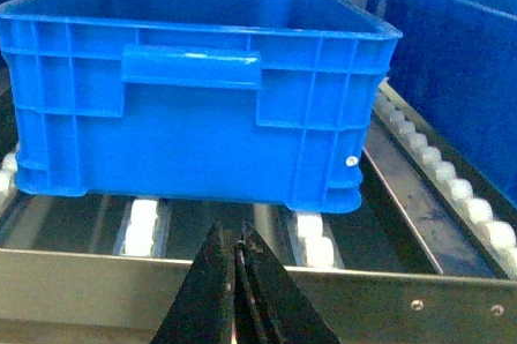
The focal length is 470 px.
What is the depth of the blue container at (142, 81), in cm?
37.2
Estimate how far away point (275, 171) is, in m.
0.40
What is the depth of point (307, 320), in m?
0.07
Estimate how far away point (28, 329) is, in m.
0.36
